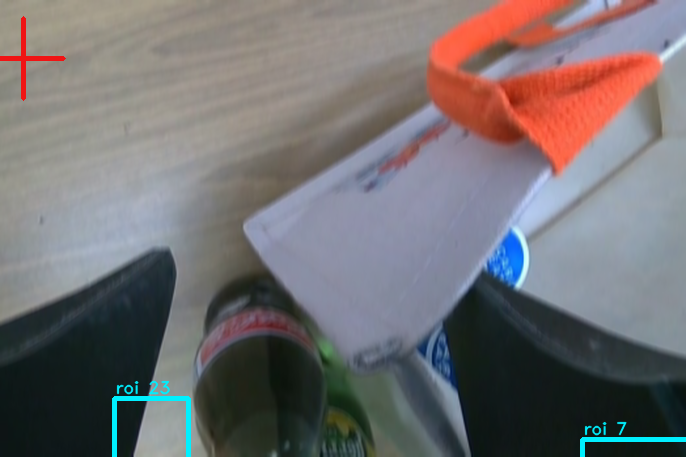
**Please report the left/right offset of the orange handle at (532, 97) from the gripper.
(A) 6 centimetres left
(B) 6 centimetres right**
(B)

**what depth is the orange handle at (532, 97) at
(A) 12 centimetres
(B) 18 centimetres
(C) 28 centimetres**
(A)

